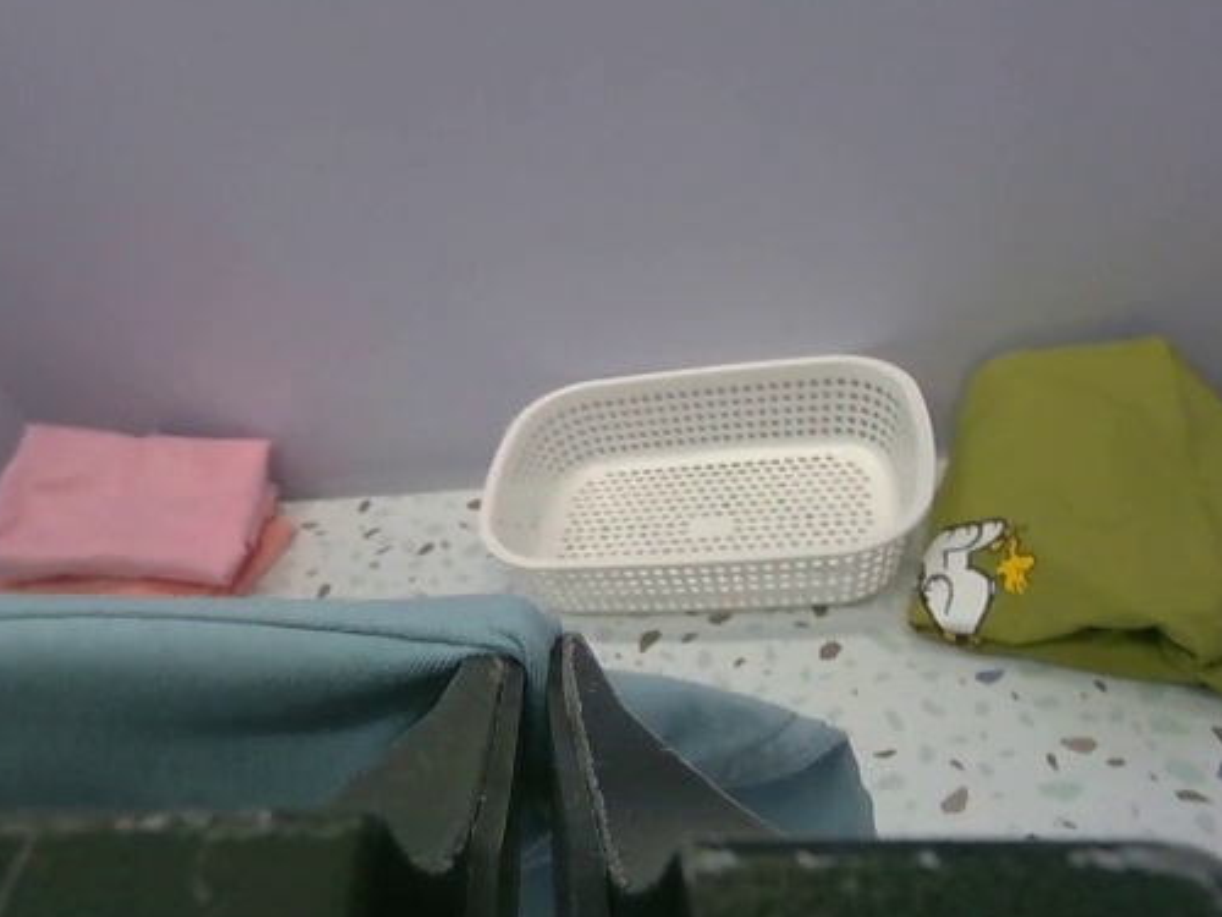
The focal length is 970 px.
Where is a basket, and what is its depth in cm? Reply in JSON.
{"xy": [756, 485], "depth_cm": 85.8}
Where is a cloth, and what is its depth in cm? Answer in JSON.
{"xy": [1115, 517], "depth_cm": 63.3}
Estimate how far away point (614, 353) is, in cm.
87.3
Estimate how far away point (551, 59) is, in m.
0.71
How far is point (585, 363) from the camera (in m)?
0.89
